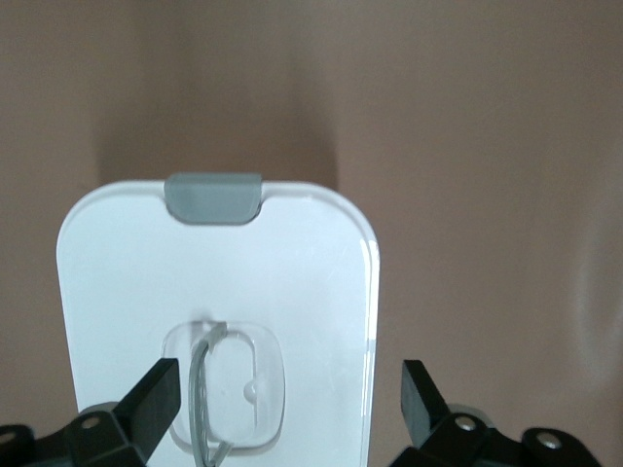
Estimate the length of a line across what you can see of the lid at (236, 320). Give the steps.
Physical size ≈ 23.6 cm
Endpoints: (65, 320), (376, 320)
Size in the image = 376 − 65 = 311 px
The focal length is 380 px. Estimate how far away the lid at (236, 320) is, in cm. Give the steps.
Depth = focal length × physical size / size in the image = 380 × 23.6 / 311 = 28.8 cm
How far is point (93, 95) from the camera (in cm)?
37.8
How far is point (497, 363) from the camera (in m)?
0.470
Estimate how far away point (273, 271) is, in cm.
27.7
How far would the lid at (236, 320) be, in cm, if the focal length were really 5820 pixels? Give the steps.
Depth = focal length × physical size / size in the image = 5820 × 23.6 / 311 = 441.6 cm
